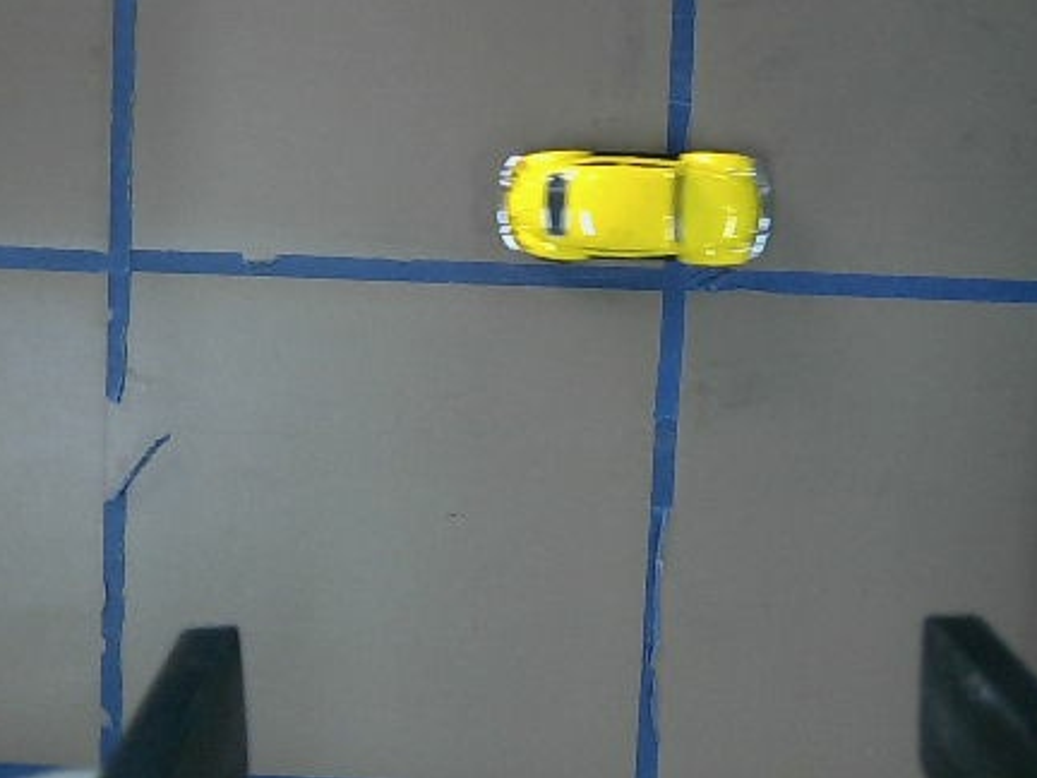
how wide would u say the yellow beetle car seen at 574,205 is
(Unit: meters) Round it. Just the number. 0.04
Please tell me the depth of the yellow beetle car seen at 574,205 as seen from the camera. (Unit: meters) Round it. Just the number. 0.46
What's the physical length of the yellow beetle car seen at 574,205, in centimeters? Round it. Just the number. 11
